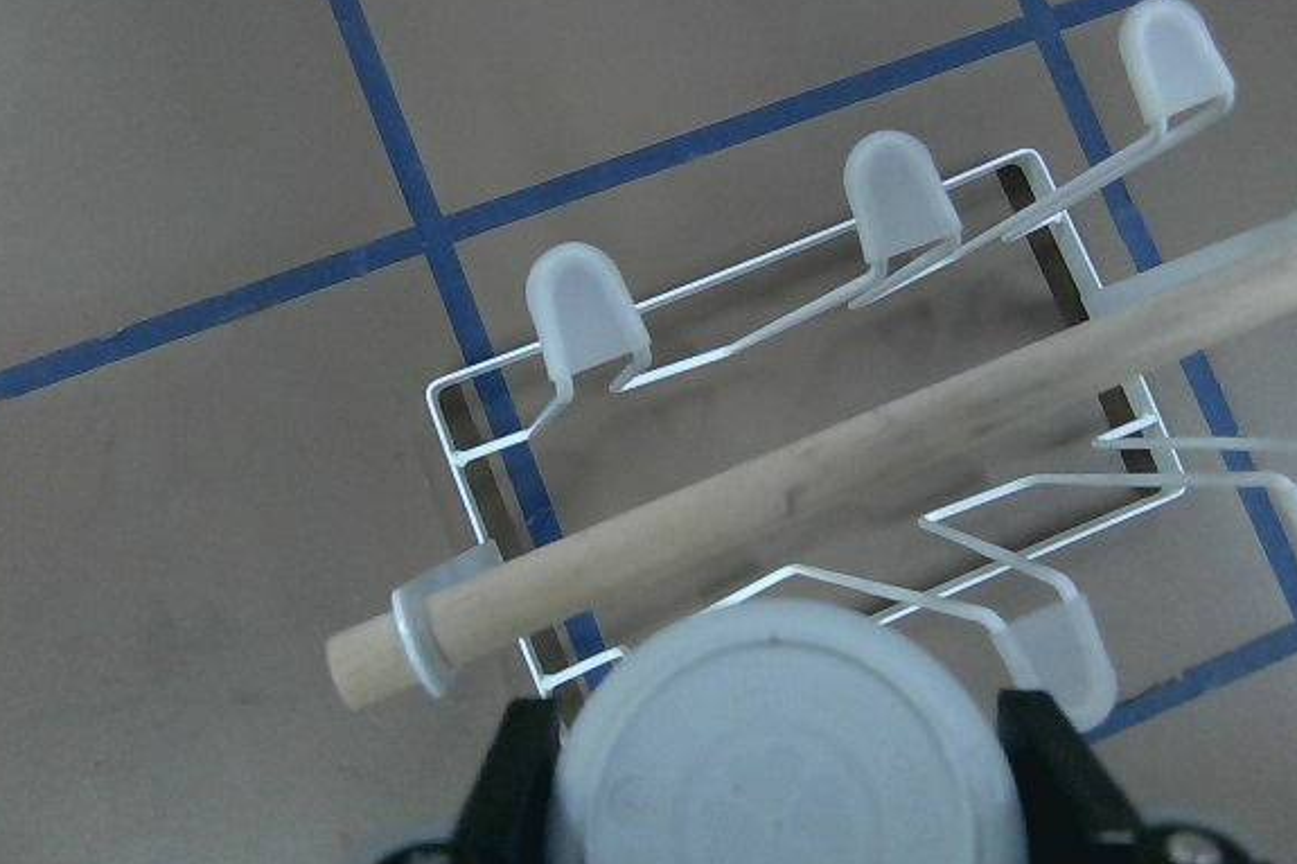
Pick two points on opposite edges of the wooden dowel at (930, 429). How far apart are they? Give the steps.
Real span ≈ 1.3 cm
Edge pixels: (915, 392), (942, 457)
Span in pixels = √((942 - 915)² + (457 - 392)²) = 70 px
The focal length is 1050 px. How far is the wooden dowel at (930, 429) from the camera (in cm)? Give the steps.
Distance from the camera = focal length × real span / span in pixels = 1050 × 1.3 / 70 = 19.5 cm
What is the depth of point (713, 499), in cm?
18.6
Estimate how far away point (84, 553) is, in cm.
34.2
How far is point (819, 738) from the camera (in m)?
0.131
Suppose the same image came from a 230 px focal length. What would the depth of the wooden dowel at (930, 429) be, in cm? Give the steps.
Distance from the camera = focal length × real span / span in pixels = 230 × 1.3 / 70 = 4.3 cm
